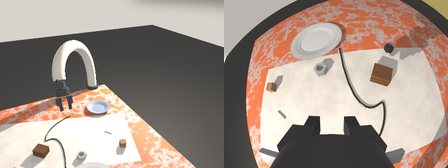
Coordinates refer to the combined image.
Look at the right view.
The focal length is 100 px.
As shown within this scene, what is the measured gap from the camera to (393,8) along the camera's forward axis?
43.8 centimetres

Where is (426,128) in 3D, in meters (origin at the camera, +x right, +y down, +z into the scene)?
(0.277, 0.138, 0.194)

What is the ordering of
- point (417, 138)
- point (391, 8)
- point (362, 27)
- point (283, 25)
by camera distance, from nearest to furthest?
point (417, 138), point (362, 27), point (391, 8), point (283, 25)

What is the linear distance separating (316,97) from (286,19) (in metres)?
0.658

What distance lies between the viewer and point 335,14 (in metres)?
0.468

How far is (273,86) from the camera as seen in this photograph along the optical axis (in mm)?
322

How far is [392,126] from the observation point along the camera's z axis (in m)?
0.226

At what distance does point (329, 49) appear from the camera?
34.2cm

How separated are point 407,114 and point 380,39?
11.31 inches

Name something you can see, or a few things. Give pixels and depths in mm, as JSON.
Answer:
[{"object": "plate", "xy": [315, 41], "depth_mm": 391}, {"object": "nut", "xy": [319, 66], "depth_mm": 328}, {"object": "block", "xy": [381, 75], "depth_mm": 250}]

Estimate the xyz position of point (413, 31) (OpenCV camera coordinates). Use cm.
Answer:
(37.9, -25.7, 34.0)

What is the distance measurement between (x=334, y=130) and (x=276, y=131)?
7.98 inches

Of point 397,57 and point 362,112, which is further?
point 397,57

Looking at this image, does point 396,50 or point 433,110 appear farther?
point 396,50

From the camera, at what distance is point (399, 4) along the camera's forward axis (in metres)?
0.460

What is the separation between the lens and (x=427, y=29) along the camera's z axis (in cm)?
33.4

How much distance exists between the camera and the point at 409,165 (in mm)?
163

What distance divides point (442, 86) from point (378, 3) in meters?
0.621
